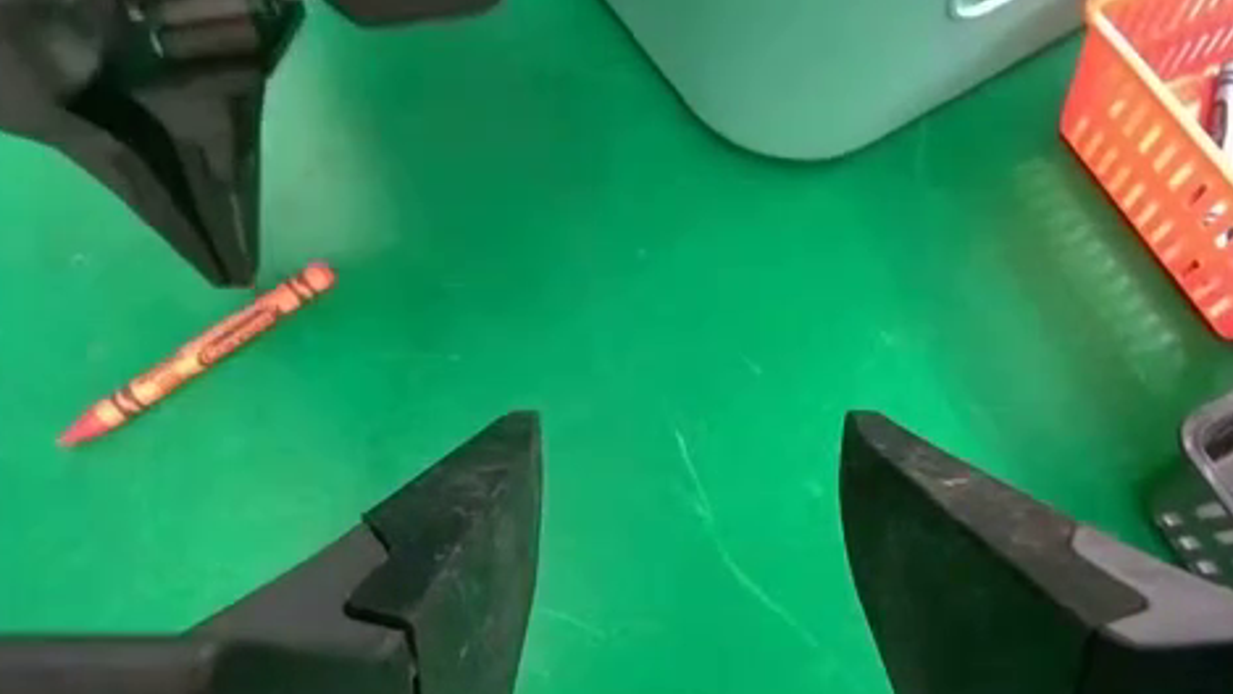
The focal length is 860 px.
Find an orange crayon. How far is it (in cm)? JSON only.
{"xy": [285, 298], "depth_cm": 27.1}
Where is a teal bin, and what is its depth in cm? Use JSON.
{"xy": [800, 14], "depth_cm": 21.1}
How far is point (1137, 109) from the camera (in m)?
0.246
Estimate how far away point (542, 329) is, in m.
0.269
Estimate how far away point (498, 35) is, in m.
0.318
